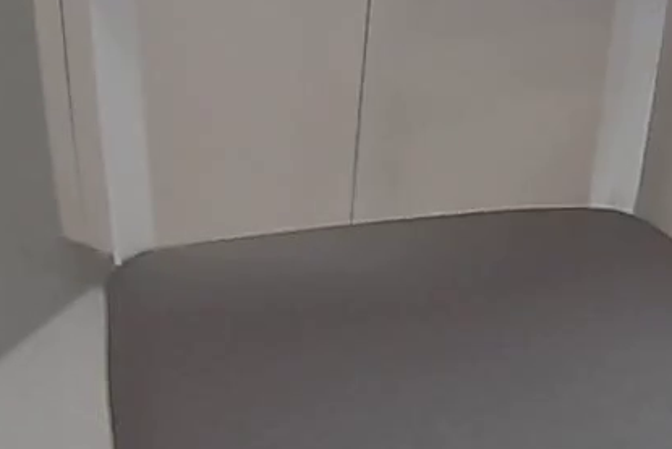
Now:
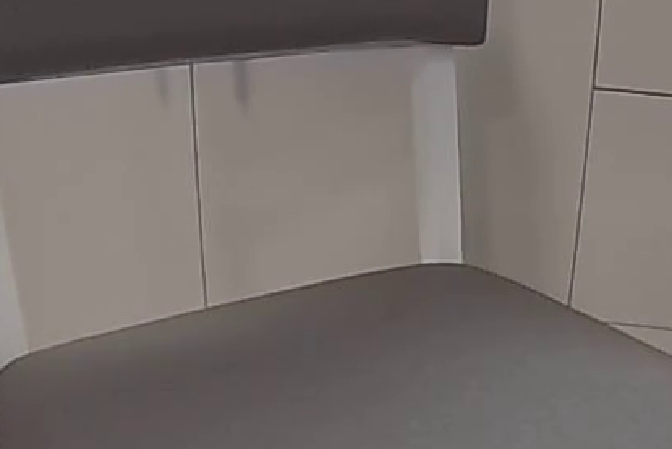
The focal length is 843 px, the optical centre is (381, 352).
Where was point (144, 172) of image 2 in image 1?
[311, 36]
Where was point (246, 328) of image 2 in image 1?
[390, 261]
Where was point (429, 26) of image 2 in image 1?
out of view
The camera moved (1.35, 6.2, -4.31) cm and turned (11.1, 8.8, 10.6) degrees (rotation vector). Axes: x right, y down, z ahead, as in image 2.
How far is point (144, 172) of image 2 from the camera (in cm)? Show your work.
Match in image 1: (311, 36)
Lens distortion: too large to triangulate
Estimated depth ~ 82.1 cm
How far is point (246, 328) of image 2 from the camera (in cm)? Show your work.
Match in image 1: (390, 261)
Lens distortion: small
With the camera's turn undone = (390, 261) rotated by (-11.1, -8.8, -10.6) degrees = (258, 436)
Parallax in y = 436 - 328 = 108 px
Pixels from centre = 436 - 352 = 84 px
Depth = (focal length * move down - pixels from centre * move ahead) / parallax = (843 * 6.2 - 84 * (-4.31)) / 108 = (5226.6 - (-362.04)) / 108 = 5588.64 / 108 = 51.7 cm
